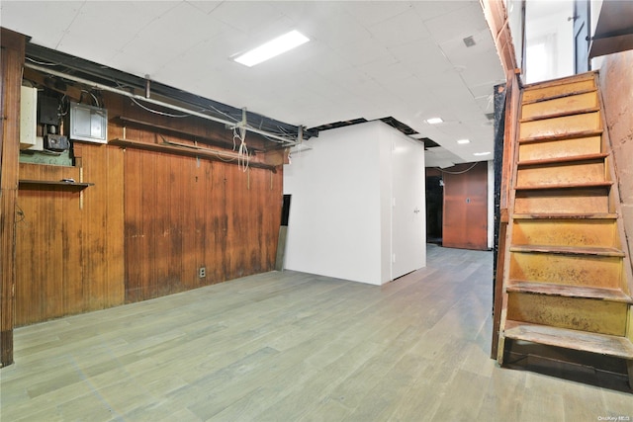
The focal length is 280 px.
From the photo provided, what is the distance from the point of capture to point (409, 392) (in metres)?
1.70

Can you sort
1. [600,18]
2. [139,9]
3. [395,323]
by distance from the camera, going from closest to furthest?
[600,18]
[139,9]
[395,323]

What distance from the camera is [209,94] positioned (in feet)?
10.6

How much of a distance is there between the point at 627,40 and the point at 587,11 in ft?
15.3

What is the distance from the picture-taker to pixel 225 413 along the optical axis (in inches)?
60.0

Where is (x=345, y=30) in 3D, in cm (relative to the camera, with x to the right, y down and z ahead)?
(21, -130, 203)

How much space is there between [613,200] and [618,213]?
0.44 ft

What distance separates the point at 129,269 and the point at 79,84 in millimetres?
2085

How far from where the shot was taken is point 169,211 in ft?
12.5

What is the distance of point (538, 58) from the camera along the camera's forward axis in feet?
20.6

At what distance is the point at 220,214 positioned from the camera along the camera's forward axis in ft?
14.5

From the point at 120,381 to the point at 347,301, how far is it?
2.30 metres

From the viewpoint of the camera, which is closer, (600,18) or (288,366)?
(600,18)

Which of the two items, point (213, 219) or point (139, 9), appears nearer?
point (139, 9)

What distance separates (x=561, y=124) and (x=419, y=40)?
1711 mm

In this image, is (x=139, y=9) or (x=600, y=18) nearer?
(x=600, y=18)

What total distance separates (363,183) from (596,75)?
275cm

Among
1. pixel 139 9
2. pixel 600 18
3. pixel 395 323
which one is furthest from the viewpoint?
pixel 395 323

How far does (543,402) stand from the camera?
1.59 meters

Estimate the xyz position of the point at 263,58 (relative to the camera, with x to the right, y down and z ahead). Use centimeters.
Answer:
(-46, -131, 245)

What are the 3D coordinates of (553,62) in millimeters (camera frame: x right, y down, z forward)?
(5103, -3196, 6105)

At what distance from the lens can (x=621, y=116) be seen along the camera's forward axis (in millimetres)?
2131

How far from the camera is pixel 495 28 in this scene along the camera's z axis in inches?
87.2
